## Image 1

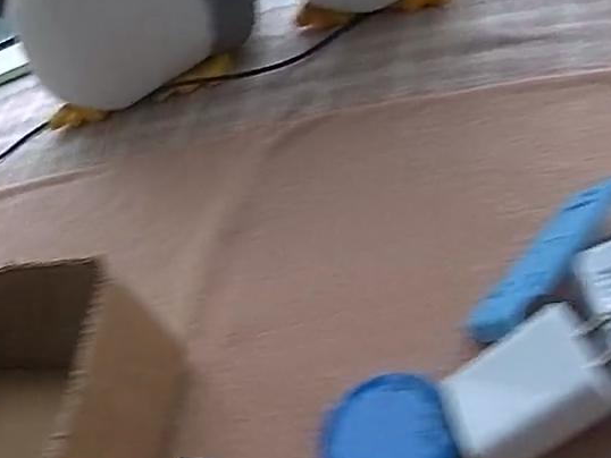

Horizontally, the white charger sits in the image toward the right.
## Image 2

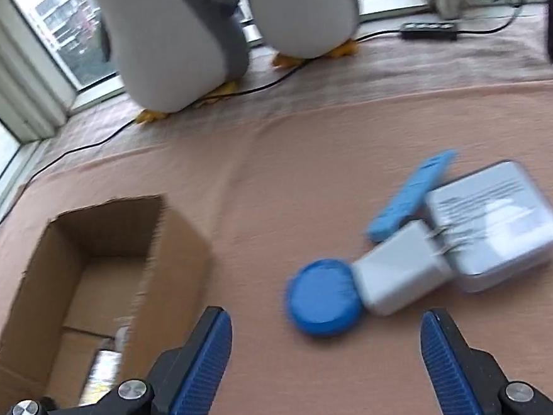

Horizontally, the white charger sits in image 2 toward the right.
